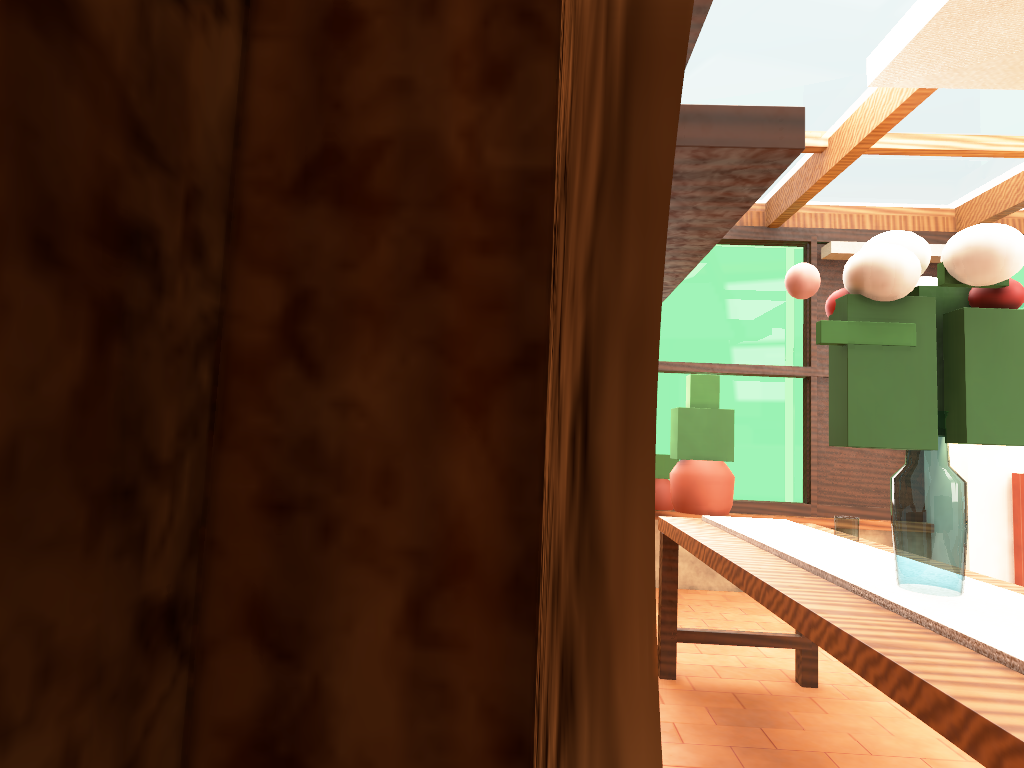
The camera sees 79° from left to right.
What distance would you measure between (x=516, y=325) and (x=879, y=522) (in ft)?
18.80

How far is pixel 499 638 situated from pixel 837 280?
19.382 feet

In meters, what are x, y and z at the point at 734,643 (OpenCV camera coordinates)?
(1.101, 1.284, 3.090)

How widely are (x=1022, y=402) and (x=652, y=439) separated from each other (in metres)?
1.99

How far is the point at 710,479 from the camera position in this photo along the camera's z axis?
10.582 ft

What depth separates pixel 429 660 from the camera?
0.704 ft

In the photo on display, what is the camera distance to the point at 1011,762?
0.85m

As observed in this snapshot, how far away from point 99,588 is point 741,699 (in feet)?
10.73

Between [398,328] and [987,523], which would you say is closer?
[398,328]

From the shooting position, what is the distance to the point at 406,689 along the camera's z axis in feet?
0.70

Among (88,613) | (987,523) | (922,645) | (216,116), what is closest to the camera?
(88,613)

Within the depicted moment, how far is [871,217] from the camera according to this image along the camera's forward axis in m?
5.35

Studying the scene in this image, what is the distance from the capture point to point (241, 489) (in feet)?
0.73

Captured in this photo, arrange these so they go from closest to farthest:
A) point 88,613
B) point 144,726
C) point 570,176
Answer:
1. point 570,176
2. point 88,613
3. point 144,726

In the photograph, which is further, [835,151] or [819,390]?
[819,390]

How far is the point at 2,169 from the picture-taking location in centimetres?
13.4

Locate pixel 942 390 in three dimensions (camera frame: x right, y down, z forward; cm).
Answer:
(114.7, 1.7, 166.3)

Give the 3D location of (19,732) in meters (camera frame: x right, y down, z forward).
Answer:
(-0.114, 0.081, 0.144)

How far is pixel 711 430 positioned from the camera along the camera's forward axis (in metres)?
3.35

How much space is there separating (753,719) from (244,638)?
302.0cm

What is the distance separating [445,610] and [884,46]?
124.33 inches

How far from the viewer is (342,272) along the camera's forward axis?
0.748 ft

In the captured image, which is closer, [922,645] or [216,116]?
[216,116]
